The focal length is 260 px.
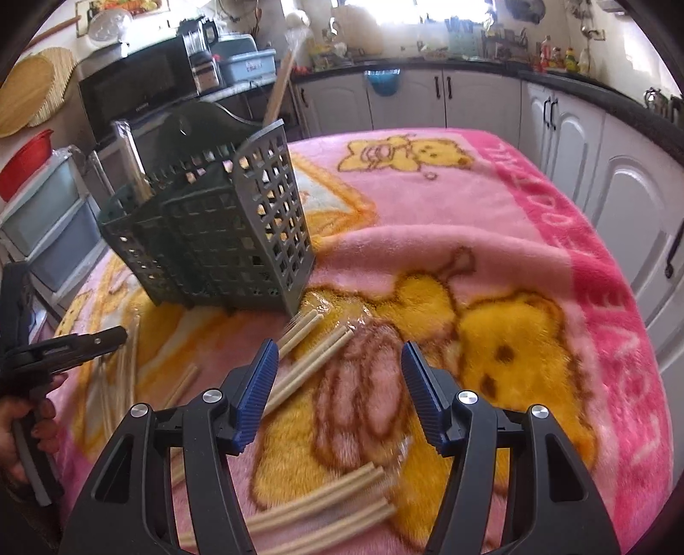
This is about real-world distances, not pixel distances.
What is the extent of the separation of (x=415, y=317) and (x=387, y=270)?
0.049 m

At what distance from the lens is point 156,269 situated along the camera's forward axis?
0.186 m

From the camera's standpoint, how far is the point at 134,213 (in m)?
0.147

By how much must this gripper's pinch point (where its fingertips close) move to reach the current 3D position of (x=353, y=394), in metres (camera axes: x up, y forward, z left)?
(-0.028, 0.011, -0.007)

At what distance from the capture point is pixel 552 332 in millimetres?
132

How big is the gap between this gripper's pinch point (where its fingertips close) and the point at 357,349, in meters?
0.033

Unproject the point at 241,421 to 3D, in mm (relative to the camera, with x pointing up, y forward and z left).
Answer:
(-44, 70, 31)

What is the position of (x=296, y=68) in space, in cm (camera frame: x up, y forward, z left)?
(120.8, 111.0, 24.6)

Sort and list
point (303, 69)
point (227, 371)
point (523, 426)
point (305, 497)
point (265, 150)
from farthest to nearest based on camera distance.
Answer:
point (303, 69), point (227, 371), point (265, 150), point (305, 497), point (523, 426)

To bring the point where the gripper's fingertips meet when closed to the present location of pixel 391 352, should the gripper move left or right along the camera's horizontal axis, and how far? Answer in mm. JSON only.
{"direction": "right", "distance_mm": 31}

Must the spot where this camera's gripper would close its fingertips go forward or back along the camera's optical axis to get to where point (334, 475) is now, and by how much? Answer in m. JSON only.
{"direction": "back", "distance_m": 0.021}

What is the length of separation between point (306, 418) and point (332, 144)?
1.571ft

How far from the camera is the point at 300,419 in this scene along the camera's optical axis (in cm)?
13.5

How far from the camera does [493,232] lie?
8.27 inches

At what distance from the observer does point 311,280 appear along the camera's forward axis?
0.692 ft

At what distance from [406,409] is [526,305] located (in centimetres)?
11.2

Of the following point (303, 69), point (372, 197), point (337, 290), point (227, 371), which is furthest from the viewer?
point (303, 69)

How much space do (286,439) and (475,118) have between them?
146.4cm

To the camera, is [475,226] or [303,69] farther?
[303,69]

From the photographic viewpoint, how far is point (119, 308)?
24.2 cm

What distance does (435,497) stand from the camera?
90mm

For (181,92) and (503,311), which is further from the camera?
(181,92)

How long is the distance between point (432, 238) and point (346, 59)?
5.687ft

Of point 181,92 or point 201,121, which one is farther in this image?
point 181,92

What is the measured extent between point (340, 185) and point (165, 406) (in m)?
0.306

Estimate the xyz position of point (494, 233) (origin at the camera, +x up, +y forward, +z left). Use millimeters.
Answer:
(40, 191, -131)

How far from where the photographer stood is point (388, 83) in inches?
39.25
